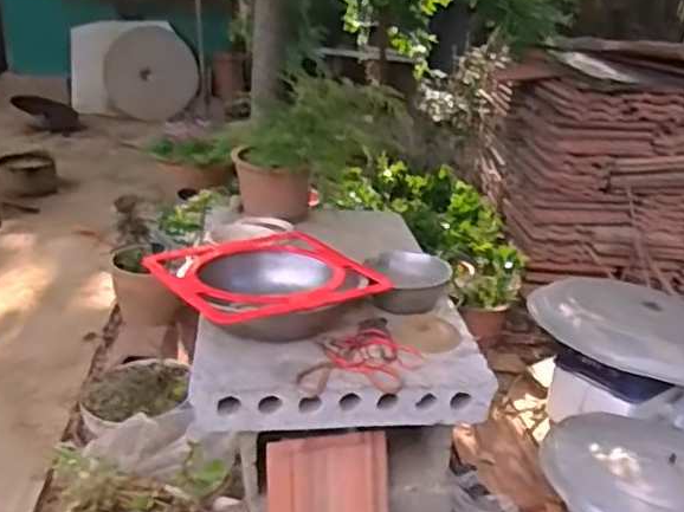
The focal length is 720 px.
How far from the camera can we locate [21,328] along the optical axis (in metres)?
2.16

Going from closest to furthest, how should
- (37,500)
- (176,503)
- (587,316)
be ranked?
(176,503)
(37,500)
(587,316)

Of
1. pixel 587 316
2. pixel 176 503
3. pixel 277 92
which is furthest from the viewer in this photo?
pixel 277 92

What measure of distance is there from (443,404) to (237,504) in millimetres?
450

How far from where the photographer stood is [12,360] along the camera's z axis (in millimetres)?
1981

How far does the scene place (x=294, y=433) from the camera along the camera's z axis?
116.0 centimetres

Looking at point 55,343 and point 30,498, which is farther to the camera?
point 55,343

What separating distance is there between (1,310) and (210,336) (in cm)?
130.1

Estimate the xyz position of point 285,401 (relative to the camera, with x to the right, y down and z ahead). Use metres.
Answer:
(-0.084, 0.226, 1.106)

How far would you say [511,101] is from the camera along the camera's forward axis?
9.060 feet

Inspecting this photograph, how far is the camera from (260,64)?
1.92 meters

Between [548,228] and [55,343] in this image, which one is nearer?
[55,343]

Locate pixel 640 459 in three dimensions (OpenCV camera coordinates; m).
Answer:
(0.619, 0.420, 1.391)

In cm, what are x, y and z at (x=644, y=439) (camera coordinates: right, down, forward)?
(66.5, 40.2, 148.0)

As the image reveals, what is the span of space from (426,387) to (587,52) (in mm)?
1780

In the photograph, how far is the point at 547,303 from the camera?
183.4cm

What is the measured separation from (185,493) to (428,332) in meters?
0.55

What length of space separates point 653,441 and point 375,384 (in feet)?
2.44

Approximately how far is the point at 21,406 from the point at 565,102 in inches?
71.78

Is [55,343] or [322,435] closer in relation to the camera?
[322,435]

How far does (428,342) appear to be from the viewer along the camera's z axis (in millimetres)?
1264

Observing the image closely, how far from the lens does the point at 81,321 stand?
2.21 metres

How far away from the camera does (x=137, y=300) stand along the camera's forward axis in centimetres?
205.4
